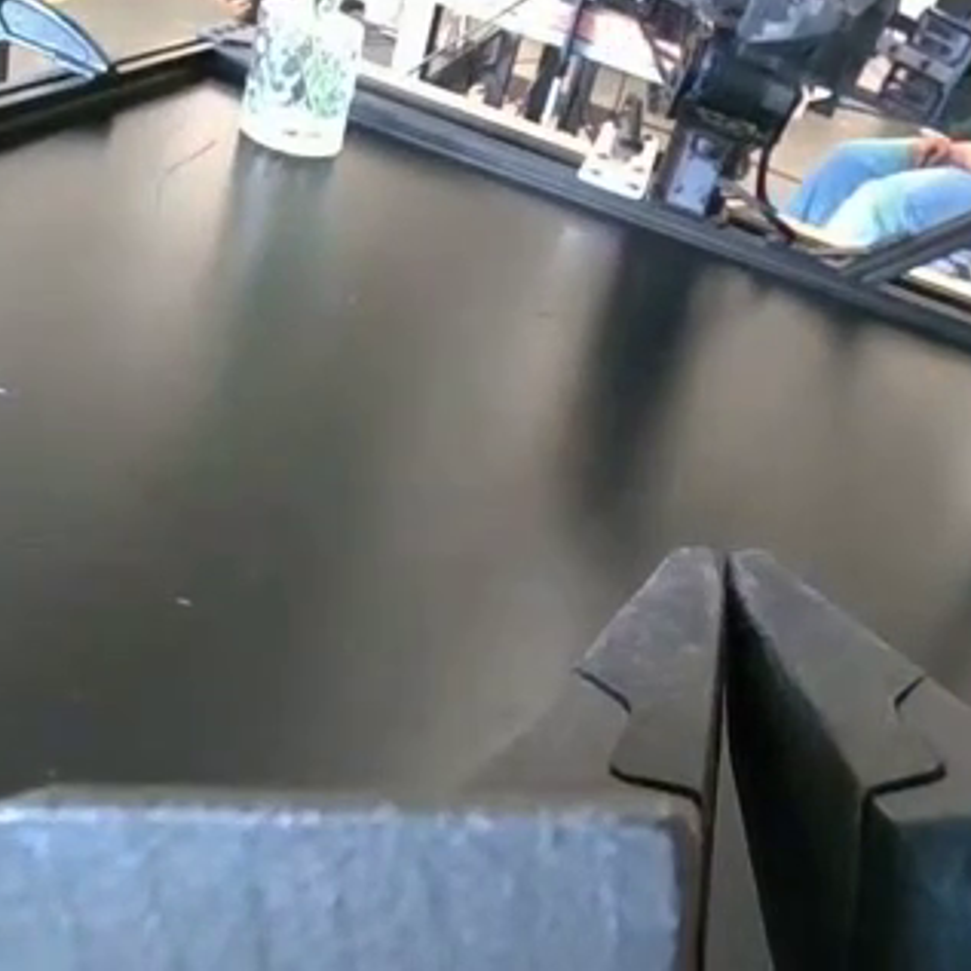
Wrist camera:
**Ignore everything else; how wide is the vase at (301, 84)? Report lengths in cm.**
6.2

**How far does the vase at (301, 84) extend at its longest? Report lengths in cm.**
9.2

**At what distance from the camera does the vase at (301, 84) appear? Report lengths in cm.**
62.6

